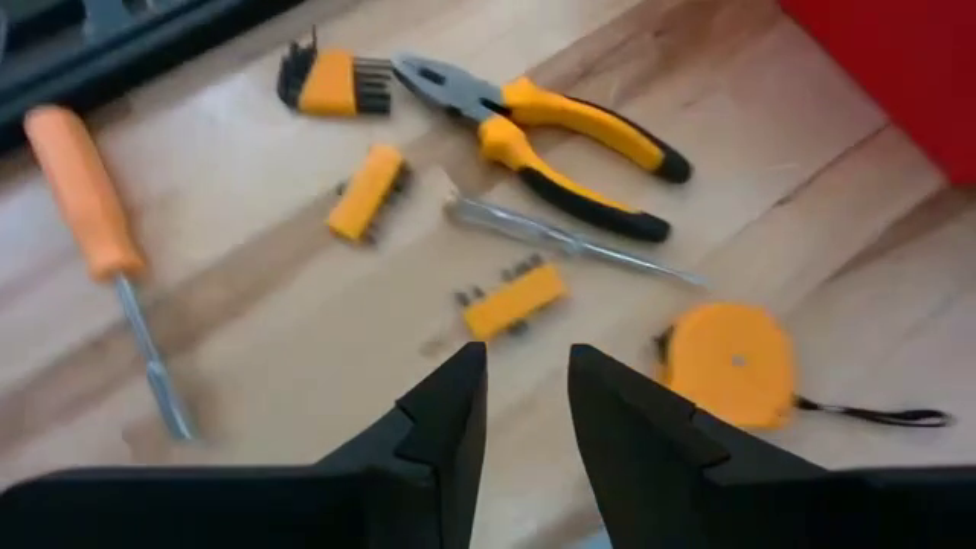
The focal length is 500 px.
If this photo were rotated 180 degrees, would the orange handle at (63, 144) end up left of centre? no
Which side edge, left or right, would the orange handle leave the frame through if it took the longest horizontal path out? right
